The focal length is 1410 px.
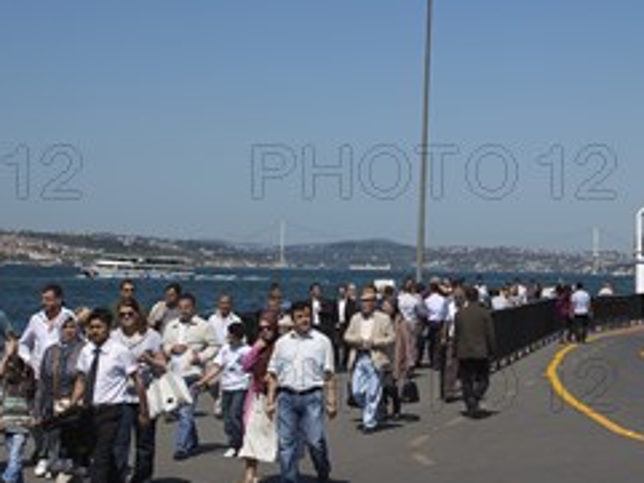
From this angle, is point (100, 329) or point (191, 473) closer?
point (100, 329)

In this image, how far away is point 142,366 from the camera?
45.4ft

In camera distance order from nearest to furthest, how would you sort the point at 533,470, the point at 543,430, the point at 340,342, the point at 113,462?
the point at 113,462 < the point at 533,470 < the point at 543,430 < the point at 340,342

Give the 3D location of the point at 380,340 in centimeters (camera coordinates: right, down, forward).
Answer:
(75, 126, 1795)

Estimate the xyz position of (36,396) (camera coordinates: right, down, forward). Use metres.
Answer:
(-2.61, 1.43, 13.48)

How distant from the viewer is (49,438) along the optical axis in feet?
46.8

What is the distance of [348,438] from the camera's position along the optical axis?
56.4 feet

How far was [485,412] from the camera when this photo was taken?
20.0m

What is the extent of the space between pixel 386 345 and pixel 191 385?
2604mm

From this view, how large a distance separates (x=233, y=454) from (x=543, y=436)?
156 inches

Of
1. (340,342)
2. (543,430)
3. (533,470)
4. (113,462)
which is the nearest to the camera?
(113,462)

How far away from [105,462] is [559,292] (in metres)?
28.8

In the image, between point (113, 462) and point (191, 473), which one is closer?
point (113, 462)

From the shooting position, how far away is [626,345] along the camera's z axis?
123 feet

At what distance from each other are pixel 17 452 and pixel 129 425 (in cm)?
129

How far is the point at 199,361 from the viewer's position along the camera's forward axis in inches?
666

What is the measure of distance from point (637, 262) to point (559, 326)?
19.8 m

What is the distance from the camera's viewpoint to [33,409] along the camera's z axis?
13.5 metres

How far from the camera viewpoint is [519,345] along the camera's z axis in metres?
31.4

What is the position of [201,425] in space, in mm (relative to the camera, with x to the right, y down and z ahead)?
(-1534, 2390, 18620)

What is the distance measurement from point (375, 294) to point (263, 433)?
535 centimetres

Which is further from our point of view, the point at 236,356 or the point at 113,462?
the point at 236,356

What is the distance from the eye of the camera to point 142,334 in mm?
14558
